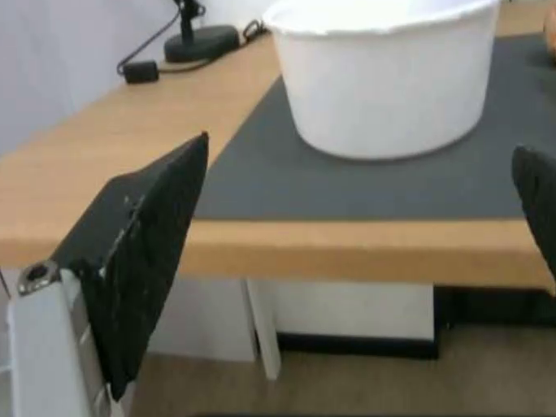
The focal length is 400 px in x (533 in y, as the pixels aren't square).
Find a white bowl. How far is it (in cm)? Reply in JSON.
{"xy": [386, 56], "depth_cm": 29.4}
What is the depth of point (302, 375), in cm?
117.0
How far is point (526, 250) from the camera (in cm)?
24.3
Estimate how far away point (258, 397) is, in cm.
113.4
